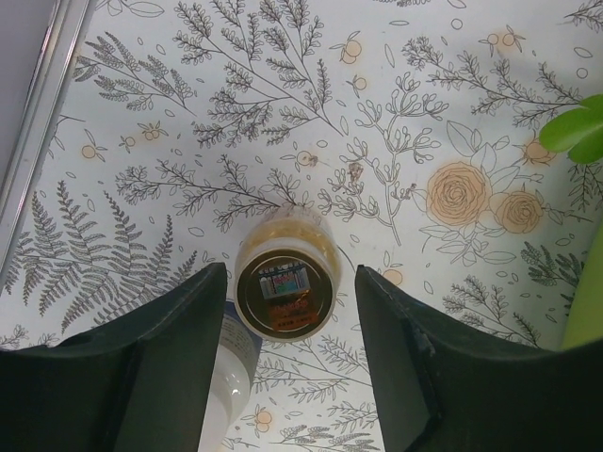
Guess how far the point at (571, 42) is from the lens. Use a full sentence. In this image, the depth of the point at (571, 42) is roughly 21.2 centimeters.
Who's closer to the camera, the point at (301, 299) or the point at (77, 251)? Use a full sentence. Comparing the point at (301, 299) with the point at (77, 251), the nearer to the camera is the point at (301, 299).
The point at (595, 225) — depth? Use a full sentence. The depth of the point at (595, 225) is 22.7 centimeters.
